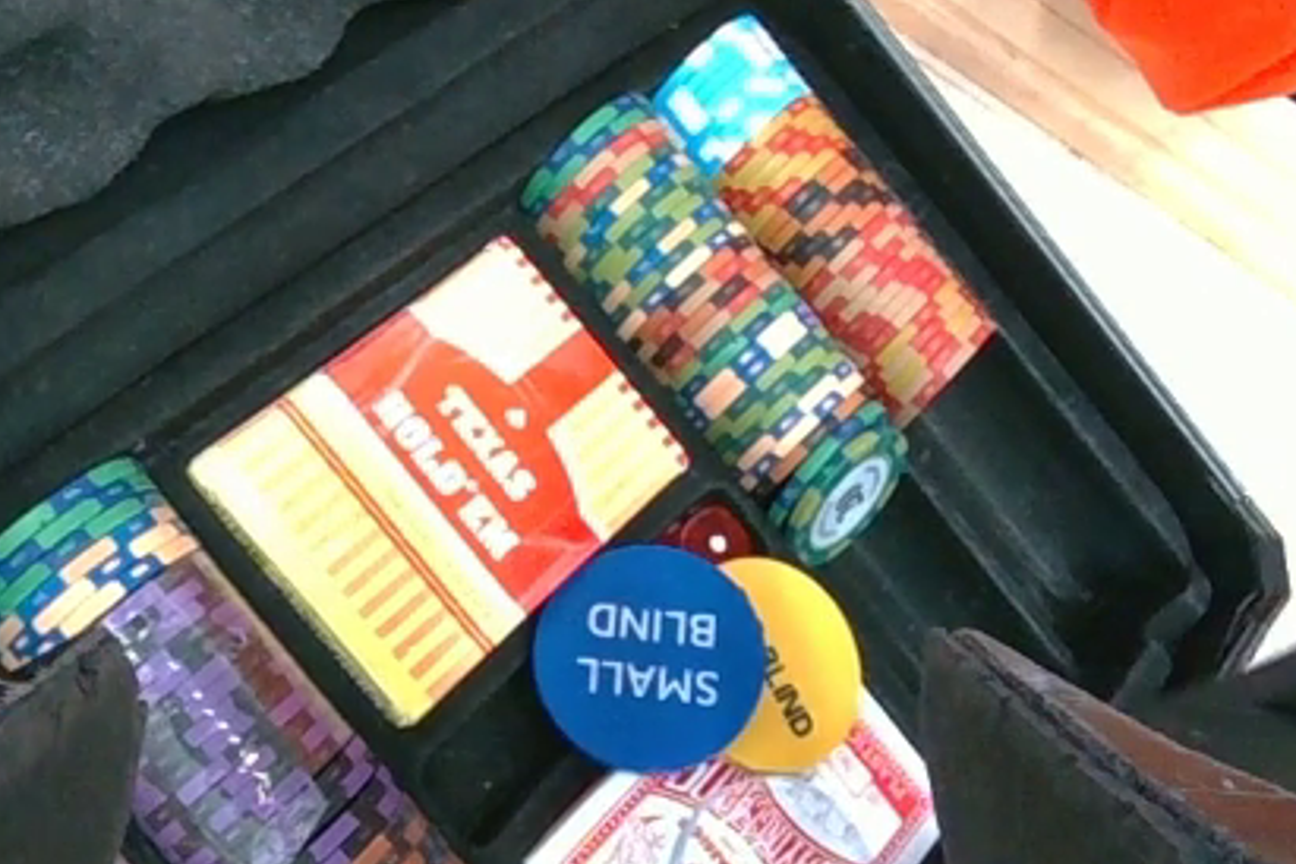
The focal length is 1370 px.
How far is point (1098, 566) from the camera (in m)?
0.361
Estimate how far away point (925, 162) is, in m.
0.347
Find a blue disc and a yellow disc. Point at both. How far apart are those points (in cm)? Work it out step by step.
Blue disc: pixel (648, 632), depth ≈ 28.5 cm
Yellow disc: pixel (805, 717), depth ≈ 29.6 cm
Offset across the image ≈ 4.0 cm
Depth offset = 29.6 − 28.5 = 1.1 cm
Straight-line distance = √(offset across the image² + depth offset²) = √(4.0² + 1.1²) = 4.1 cm
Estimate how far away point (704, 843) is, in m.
0.280
